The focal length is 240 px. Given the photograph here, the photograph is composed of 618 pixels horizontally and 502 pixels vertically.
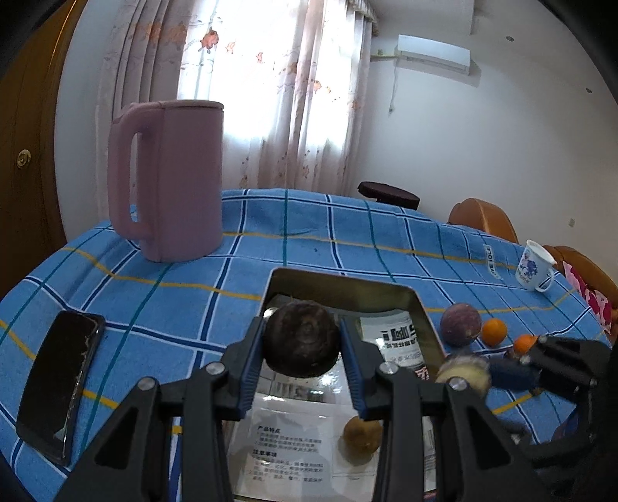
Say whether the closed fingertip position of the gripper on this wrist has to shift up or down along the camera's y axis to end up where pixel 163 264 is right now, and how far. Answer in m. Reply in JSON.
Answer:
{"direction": "up", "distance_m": 0.034}

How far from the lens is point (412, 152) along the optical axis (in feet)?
6.991

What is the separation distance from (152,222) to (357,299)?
0.265 m

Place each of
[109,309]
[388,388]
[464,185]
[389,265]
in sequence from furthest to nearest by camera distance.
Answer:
1. [464,185]
2. [389,265]
3. [109,309]
4. [388,388]

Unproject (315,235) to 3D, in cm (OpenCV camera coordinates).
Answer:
(2.3, -4.8, 39.2)

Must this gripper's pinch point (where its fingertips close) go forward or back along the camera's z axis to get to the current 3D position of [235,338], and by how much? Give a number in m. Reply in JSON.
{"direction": "forward", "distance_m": 0.065}

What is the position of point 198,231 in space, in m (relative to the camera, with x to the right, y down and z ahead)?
(-0.141, -0.044, 0.298)

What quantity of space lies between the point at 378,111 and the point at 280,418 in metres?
2.775

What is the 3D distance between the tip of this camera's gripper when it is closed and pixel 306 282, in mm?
105

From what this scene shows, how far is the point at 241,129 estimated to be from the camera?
3.399ft

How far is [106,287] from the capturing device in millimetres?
211

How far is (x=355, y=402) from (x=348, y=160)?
8.165ft

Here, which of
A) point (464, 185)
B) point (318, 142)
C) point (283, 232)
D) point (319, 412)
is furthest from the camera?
point (464, 185)

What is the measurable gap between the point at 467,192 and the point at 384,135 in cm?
108.9

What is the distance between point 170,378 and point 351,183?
260.5cm

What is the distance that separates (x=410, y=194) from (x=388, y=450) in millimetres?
2401

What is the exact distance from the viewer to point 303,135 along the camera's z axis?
1433 mm

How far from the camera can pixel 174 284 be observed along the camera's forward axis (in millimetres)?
245

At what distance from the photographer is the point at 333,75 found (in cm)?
146.2

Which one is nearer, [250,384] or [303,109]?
[250,384]

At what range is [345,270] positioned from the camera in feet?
1.079

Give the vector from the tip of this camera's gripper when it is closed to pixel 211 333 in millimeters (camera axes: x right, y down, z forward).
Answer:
(-81, 28, 64)

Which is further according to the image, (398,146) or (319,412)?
(398,146)

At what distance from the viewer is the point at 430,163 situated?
208.3cm

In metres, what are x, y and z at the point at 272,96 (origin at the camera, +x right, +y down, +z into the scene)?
(-0.165, -0.947, 1.085)

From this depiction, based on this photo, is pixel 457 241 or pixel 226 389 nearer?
pixel 226 389

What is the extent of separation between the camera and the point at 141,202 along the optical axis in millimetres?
243
